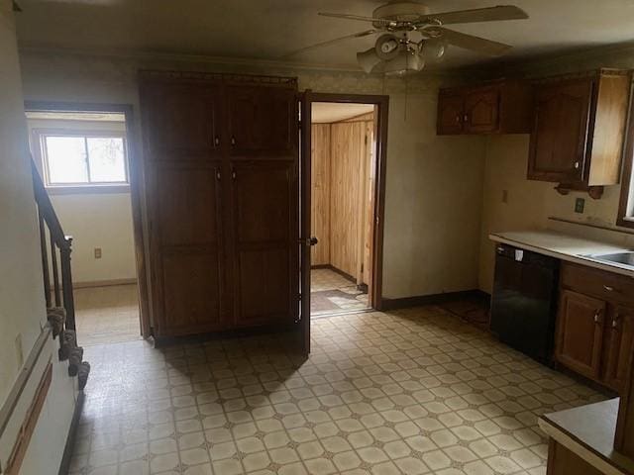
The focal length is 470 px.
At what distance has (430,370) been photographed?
11.6 ft

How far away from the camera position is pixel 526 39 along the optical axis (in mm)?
3229

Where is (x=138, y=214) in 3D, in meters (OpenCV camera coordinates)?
(-1.43, -0.19, 3.77)

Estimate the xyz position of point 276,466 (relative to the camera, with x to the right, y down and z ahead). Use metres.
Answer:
(-0.21, 1.20, 2.46)

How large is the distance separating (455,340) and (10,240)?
3412 mm

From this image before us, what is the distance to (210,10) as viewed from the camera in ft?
8.36

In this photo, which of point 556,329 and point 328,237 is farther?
point 328,237

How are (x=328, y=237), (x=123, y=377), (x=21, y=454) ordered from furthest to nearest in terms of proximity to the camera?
(x=328, y=237)
(x=123, y=377)
(x=21, y=454)

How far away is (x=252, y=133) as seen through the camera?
379 centimetres

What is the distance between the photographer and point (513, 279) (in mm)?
3738

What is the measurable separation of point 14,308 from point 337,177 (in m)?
4.84

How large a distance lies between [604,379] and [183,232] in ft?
10.5

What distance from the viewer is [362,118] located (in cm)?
549

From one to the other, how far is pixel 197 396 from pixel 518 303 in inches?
99.0

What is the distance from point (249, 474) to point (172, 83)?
2.74 m

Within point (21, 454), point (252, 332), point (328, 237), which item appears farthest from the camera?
point (328, 237)

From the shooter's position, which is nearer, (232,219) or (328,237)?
(232,219)

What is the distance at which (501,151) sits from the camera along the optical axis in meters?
4.66

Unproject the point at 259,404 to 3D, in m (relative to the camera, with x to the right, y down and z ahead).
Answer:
(-0.38, 1.08, 3.05)

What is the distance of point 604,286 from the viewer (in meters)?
3.02

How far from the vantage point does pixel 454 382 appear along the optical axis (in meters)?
3.35

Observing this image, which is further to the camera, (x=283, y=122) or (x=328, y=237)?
(x=328, y=237)

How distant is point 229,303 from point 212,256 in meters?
0.43
